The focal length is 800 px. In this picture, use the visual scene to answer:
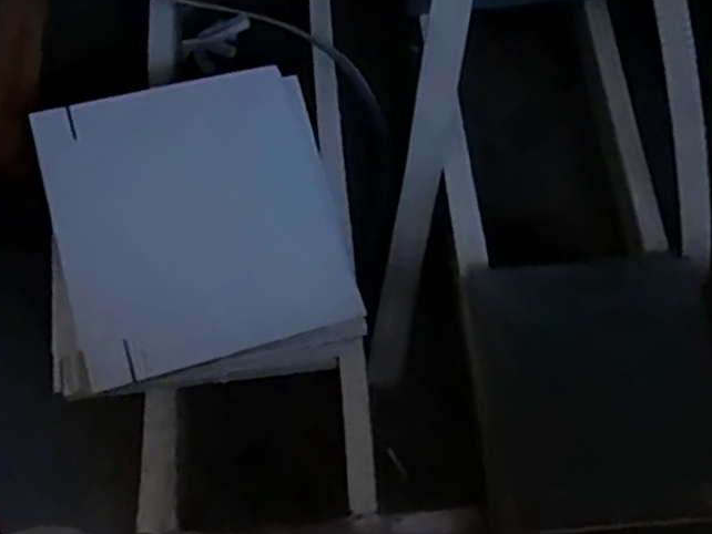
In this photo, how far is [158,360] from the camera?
1.02 metres

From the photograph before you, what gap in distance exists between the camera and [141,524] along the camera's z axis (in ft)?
3.33

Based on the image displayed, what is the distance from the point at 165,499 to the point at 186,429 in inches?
3.71

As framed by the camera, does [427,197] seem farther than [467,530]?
Yes

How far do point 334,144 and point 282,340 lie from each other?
0.33m

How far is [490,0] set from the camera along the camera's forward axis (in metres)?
1.27

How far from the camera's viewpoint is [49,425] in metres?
1.10

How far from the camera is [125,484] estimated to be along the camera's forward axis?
3.541ft

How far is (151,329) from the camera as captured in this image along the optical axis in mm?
1043

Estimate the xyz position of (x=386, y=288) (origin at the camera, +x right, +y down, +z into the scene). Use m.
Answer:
(0.048, 0.034, 1.272)

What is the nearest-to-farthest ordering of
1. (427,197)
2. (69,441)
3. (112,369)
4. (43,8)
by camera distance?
(112,369)
(69,441)
(427,197)
(43,8)

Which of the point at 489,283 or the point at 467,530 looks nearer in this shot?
the point at 467,530

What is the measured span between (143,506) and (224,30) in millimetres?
845

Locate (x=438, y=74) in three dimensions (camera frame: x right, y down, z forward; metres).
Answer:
(0.116, -0.271, 1.129)

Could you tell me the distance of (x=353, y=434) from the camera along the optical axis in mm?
1069

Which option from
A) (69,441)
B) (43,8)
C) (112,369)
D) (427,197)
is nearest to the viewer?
(112,369)

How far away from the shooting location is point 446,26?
43.08 inches

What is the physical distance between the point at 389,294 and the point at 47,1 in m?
0.77

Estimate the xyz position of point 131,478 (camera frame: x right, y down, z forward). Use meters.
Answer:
(-0.307, 0.289, 1.087)

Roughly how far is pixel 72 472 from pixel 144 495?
0.13 m

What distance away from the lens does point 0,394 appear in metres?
1.25

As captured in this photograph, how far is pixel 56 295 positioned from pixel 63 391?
0.419 ft

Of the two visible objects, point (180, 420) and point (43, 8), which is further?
point (43, 8)
